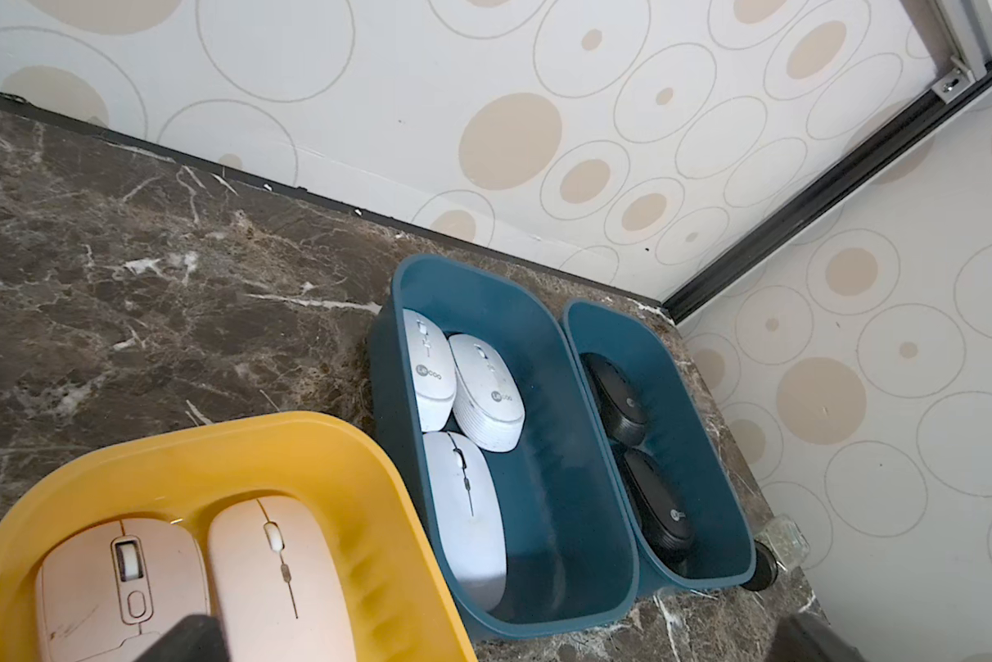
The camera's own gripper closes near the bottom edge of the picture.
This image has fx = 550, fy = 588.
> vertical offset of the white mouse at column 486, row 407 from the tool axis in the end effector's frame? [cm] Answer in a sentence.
You'd move 13.9 cm down.
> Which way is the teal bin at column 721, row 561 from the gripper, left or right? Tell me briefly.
My answer: right.
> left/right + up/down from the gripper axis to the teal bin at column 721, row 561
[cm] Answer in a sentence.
It's 19.4 cm to the right and 28.4 cm down in the gripper's frame.
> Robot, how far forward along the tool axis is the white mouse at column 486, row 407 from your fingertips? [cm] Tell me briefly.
The white mouse at column 486, row 407: 27.4 cm.
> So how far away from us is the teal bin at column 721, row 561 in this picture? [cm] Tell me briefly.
About 46.6 cm.
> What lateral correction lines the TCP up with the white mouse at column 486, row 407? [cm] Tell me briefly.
Probably 0.5 cm to the left.
